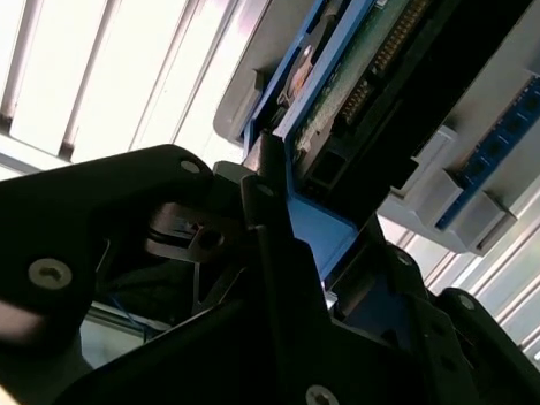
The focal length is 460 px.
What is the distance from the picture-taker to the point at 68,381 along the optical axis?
0.064 metres

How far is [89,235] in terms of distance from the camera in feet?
0.260

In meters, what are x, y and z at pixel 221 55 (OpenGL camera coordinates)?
(-0.028, 0.086, -0.269)

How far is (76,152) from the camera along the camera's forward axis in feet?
0.982

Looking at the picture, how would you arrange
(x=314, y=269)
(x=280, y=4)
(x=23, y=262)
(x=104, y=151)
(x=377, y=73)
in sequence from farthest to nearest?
(x=104, y=151) > (x=280, y=4) > (x=377, y=73) > (x=314, y=269) > (x=23, y=262)

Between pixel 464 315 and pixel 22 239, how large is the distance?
0.099m

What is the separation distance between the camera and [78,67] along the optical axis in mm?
272

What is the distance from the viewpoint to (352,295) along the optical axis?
0.418ft

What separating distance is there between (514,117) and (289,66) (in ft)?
0.479

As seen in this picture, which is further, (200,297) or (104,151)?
(104,151)

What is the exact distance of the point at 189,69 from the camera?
0.273m

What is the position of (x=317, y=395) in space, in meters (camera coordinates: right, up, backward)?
(0.007, -0.027, -0.063)

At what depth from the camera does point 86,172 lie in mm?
92

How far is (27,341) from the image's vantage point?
0.063 meters

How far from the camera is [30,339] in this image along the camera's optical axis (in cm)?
6.3

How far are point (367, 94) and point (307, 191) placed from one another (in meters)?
0.030

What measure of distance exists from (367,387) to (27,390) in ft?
0.170

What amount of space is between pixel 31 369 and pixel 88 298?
0.012 metres

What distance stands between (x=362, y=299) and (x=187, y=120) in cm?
19.9

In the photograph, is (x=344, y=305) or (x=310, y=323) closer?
(x=310, y=323)

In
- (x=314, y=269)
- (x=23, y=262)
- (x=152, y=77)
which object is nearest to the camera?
(x=23, y=262)

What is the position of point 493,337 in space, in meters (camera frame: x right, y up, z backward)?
(0.053, -0.032, -0.107)

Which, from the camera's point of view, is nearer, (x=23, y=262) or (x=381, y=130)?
(x=23, y=262)
